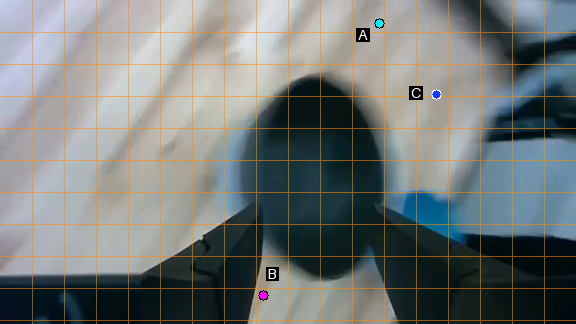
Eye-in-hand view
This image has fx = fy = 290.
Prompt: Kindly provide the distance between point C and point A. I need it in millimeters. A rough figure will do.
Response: approx. 160 mm

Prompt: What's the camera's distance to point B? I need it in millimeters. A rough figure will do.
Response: approx. 406 mm

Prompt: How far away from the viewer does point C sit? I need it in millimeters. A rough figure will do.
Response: approx. 505 mm

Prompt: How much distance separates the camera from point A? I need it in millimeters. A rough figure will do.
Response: approx. 465 mm

